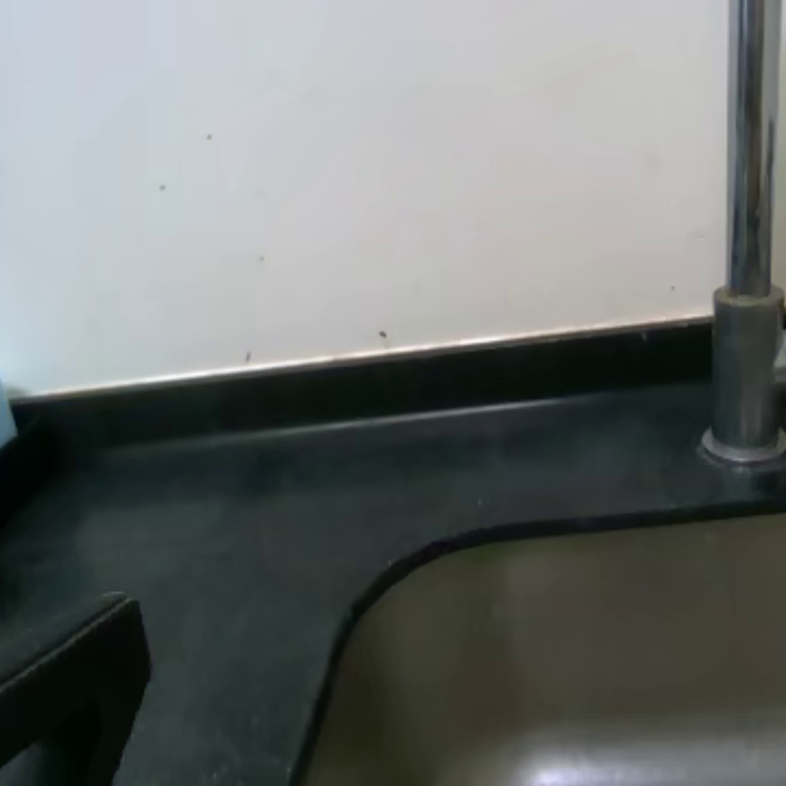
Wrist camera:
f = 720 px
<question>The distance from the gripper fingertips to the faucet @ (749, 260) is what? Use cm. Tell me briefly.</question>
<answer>Approximately 32.8 cm.</answer>
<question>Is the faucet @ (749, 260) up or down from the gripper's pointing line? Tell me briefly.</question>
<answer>Shift down.</answer>
